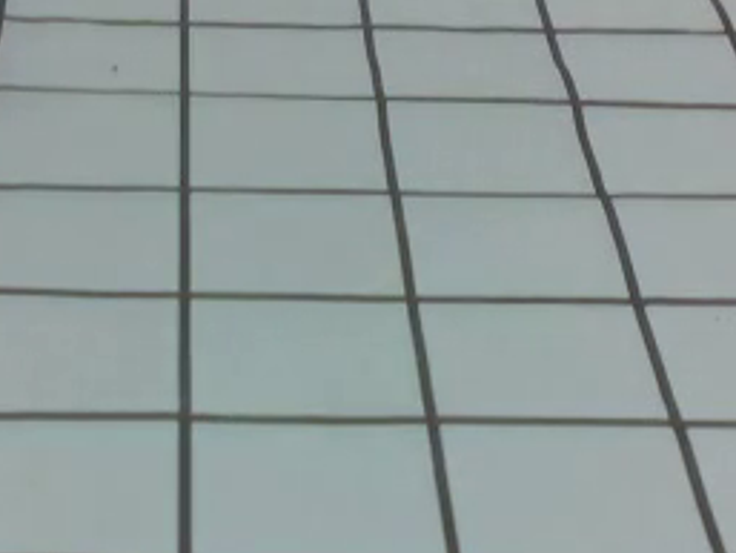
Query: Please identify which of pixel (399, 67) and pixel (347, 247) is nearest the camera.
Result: Pretty sure it's pixel (347, 247).
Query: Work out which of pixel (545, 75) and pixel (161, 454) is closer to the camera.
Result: Pixel (161, 454) is nearer.
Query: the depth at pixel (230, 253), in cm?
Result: Somewhere near 37.2 centimetres.
